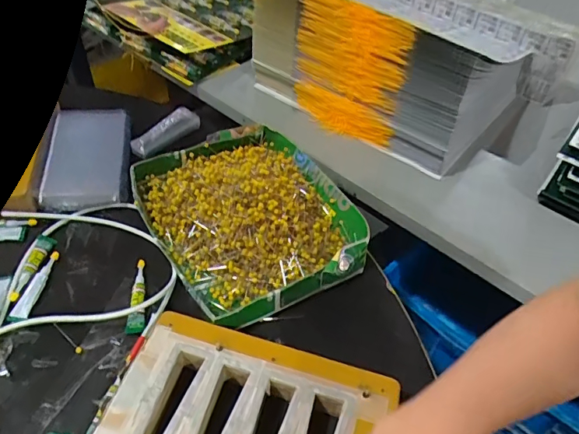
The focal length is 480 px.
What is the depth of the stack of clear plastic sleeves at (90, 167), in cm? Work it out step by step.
Endpoints: (78, 110), (78, 210)
Physical size ≈ 12.8 cm
Size in the image = 210 − 110 = 100 px
Distance = focal length × physical size ÷ size in the image = 480 × 12.8 ÷ 100 = 61.4 cm
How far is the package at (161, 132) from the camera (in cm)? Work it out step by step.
Endpoints: (131, 151), (196, 113)
Physical size ≈ 10.3 cm
Size in the image = √((196 − 131)² + (151 − 113)²) = 75 px
Distance = focal length × physical size ÷ size in the image = 480 × 10.3 ÷ 75 = 65.9 cm
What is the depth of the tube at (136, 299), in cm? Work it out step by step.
Endpoints: (143, 259), (131, 334)
Physical size ≈ 7.7 cm
Size in the image = √((143 − 131)² + (334 − 259)²) = 76 px
Distance = focal length × physical size ÷ size in the image = 480 × 7.7 ÷ 76 = 48.6 cm
